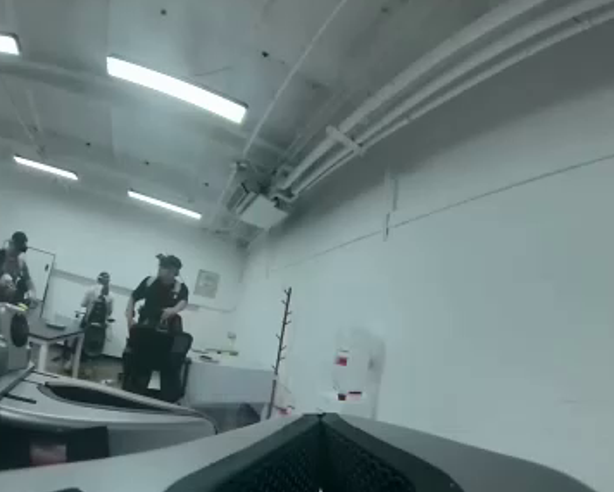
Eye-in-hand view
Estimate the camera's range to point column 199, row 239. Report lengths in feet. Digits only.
17.0
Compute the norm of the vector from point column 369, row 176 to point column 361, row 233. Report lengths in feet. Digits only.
2.1
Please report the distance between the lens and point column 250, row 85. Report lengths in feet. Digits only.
8.6
